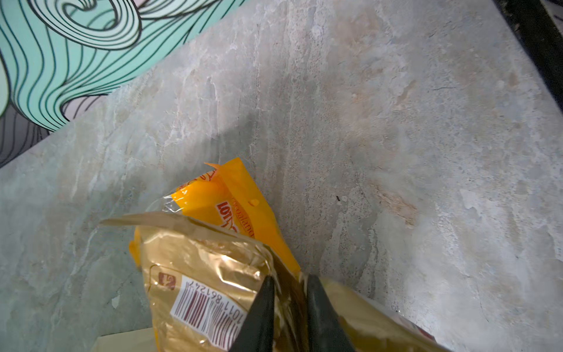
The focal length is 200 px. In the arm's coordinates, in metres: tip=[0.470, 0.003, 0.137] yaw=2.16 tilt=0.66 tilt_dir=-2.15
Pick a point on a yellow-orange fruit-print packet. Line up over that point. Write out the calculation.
Yellow-orange fruit-print packet: at (221, 198)
Spot straight below the gripper: (287, 286)
Gap right in the picture ≈ -0.077 m
Gap up in the picture ≈ 0.040 m
Picture right, in the arm's axes = (cos(yaw), sin(yaw)) = (cos(2.16), sin(2.16)) = (-0.556, 0.831)
Picture up, in the arm's axes = (-sin(yaw), cos(yaw)) = (-0.831, -0.556)
Move = gap right · picture right + gap up · picture up = -0.077 · (-0.556, 0.831) + 0.040 · (-0.831, -0.556) = (0.010, -0.086) m
New position = tip + move = (0.470, 0.003) + (0.010, -0.086) = (0.480, -0.083) m
Distance to move = √(0.010² + (-0.086)²) = 0.087 m
Lined up before moving (within 0.02 m)? 0.087 ≥ 0.02, so no
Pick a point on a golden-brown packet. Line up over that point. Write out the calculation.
Golden-brown packet: at (229, 270)
Spot straight below the gripper: (287, 286)
Gap right in the picture ≈ -0.031 m
Gap up in the picture ≈ 0.004 m
Picture right, in the arm's axes = (cos(yaw), sin(yaw)) = (cos(2.16), sin(2.16)) = (-0.556, 0.831)
Picture up, in the arm's axes = (-sin(yaw), cos(yaw)) = (-0.831, -0.556)
Move = gap right · picture right + gap up · picture up = -0.031 · (-0.556, 0.831) + 0.004 · (-0.831, -0.556) = (0.014, -0.028) m
New position = tip + move = (0.470, 0.003) + (0.014, -0.028) = (0.484, -0.025) m
Distance to move = √(0.014² + (-0.028)²) = 0.031 m
Lined up before moving (within 0.02 m)? 0.031 ≥ 0.02, so no
